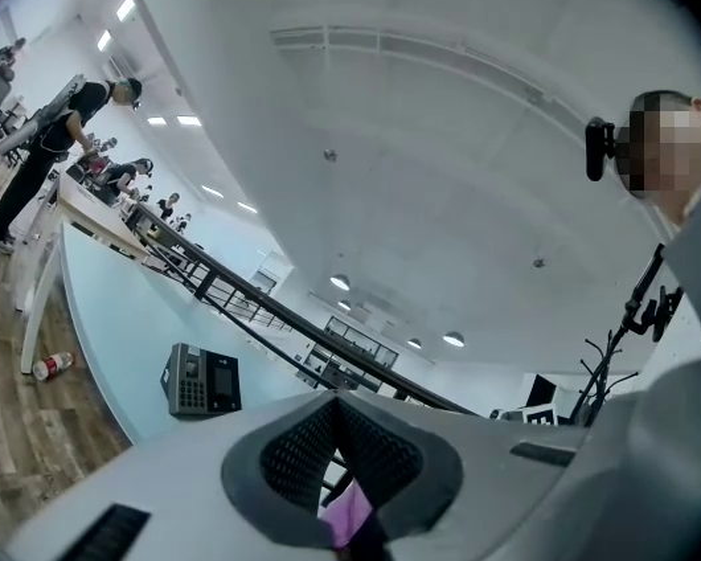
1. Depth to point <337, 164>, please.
approx. 3122mm
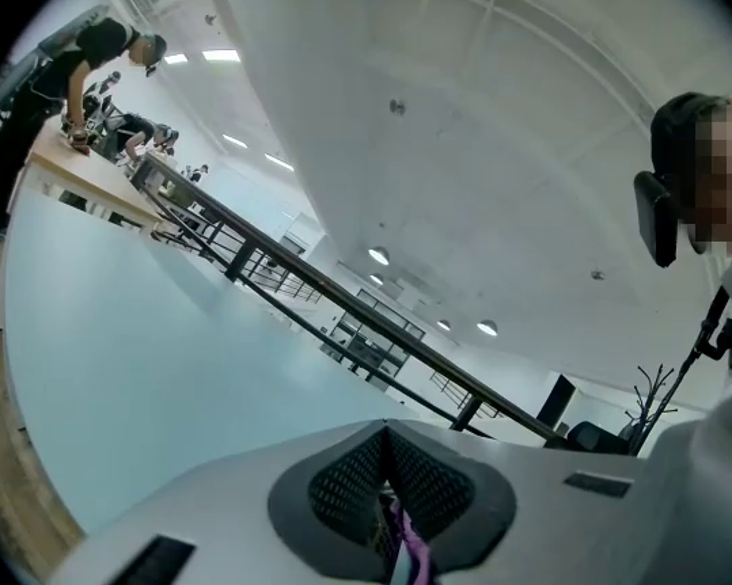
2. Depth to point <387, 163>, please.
approx. 3245mm
